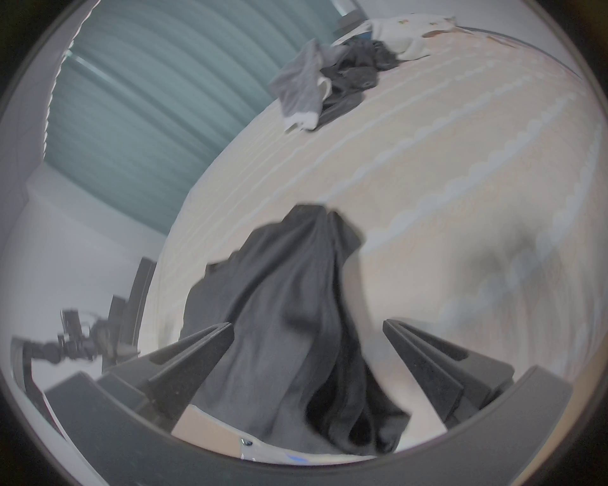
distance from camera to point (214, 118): 112.7 centimetres
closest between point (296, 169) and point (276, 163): Point (296, 169)
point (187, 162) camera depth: 137.6 centimetres
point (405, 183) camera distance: 12.8 centimetres
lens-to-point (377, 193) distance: 14.2 centimetres
